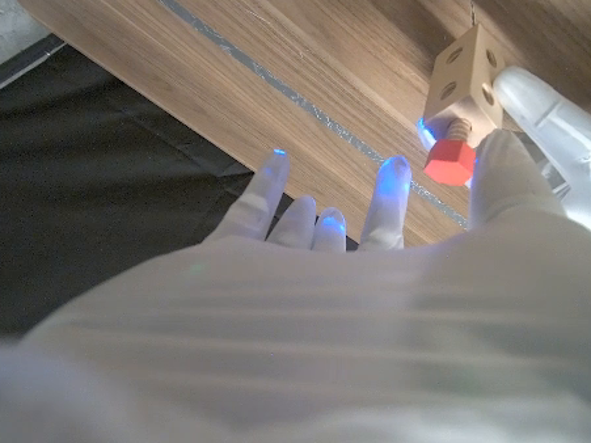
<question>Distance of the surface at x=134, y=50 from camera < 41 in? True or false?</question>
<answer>True.</answer>
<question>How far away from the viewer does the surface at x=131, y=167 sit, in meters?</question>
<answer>Around 0.584 m.</answer>
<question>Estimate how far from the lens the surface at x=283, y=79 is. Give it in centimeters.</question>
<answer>Around 38.2 cm.</answer>
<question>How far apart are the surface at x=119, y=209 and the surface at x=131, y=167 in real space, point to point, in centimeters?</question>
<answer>Around 7.5 cm.</answer>
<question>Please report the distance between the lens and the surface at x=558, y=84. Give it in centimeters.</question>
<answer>Around 21.5 cm.</answer>
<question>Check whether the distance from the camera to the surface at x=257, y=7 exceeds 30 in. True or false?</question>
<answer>False.</answer>
